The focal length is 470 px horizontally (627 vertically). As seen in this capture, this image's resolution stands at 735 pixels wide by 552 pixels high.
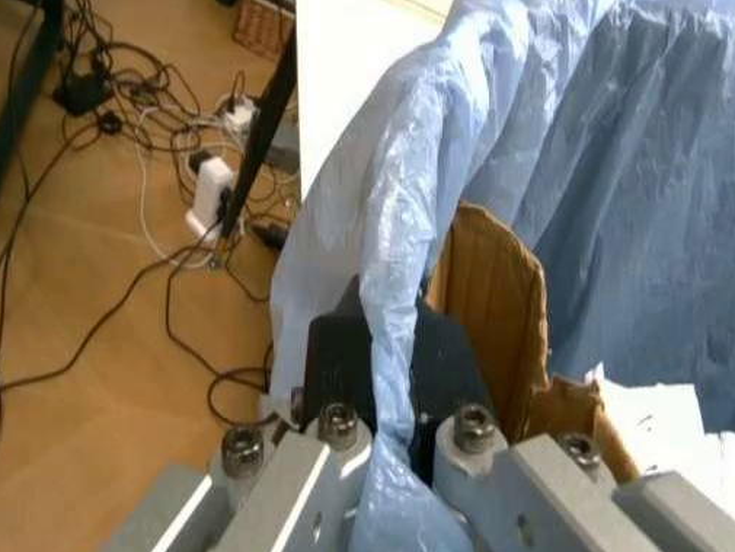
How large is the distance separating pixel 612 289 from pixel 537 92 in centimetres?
7.6

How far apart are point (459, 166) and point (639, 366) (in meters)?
0.133

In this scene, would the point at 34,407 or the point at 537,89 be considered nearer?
the point at 537,89

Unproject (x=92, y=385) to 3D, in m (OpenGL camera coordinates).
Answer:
(-0.592, -0.176, -0.978)

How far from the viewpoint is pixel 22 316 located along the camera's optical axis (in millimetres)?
987

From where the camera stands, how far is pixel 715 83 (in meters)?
0.172

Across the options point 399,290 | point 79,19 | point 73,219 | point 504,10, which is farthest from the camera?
point 79,19

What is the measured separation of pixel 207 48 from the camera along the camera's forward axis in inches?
76.09

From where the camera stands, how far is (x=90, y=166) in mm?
1304

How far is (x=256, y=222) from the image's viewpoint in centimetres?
147.3

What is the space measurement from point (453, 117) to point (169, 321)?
3.774ft

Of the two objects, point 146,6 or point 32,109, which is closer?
point 32,109

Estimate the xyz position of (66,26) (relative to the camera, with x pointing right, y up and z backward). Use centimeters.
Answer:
(-101.5, 63.0, -156.1)

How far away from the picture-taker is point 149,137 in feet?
4.845

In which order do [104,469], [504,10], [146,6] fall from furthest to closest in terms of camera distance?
[146,6] > [104,469] > [504,10]

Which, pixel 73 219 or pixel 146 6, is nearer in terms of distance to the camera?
pixel 73 219

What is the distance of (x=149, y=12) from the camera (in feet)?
6.205

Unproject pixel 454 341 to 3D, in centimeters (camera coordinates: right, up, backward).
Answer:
(2.1, -1.2, -11.5)

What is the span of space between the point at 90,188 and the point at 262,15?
1028 millimetres

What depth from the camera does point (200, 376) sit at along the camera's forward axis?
110.7 cm

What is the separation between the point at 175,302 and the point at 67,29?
0.926 m

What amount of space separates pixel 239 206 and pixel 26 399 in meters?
0.563

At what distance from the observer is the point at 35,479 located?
2.737 feet
